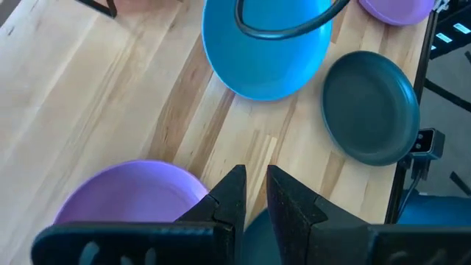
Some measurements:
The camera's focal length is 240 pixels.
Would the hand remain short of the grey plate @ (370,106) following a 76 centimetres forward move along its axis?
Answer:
No.
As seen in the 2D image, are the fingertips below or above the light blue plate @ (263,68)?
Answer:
Below.
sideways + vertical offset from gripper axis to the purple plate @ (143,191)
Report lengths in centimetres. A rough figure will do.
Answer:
13 centimetres left, then 12 centimetres down.
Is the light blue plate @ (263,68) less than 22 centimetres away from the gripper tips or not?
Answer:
No.
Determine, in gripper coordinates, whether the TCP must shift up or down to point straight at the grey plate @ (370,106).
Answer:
Down.
